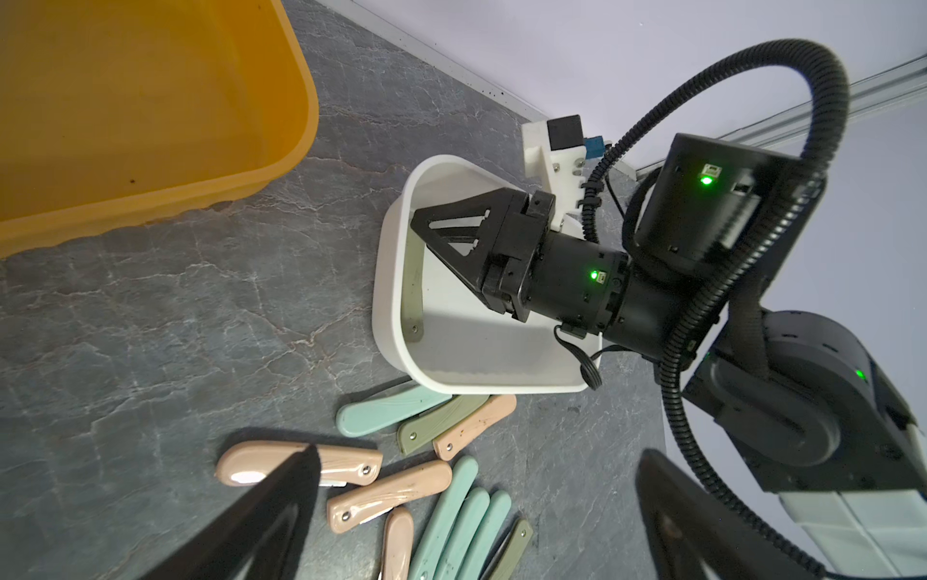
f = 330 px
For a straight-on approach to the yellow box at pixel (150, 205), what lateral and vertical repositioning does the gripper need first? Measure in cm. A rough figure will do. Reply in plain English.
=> Move 13 cm left and 5 cm up to align with the yellow box at pixel (150, 205).
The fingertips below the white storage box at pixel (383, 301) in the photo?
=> Yes.
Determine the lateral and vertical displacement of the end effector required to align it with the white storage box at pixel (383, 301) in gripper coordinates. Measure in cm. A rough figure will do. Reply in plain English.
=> The alignment correction needed for the white storage box at pixel (383, 301) in the gripper's own frame is 6 cm left and 2 cm down.
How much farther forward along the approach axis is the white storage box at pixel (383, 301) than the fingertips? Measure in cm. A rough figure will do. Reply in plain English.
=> Approx. 13 cm.
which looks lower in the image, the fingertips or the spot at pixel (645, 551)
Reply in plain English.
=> In the image, the spot at pixel (645, 551) appears lower than the fingertips.
